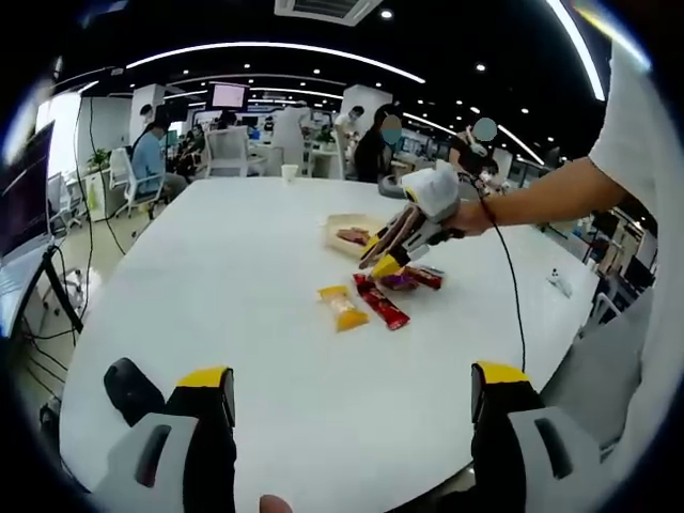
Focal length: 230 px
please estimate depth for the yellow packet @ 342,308 31.3 centimeters.
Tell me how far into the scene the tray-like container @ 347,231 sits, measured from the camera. 54.2 centimeters.
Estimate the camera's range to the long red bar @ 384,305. 33.9 centimeters.
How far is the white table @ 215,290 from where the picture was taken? 31.3 centimeters.
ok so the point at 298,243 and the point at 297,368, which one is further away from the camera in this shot The point at 298,243.
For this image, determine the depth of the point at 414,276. 43.7 centimeters.
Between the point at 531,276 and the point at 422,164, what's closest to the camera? The point at 531,276.
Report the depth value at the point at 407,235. 35.0 centimeters.
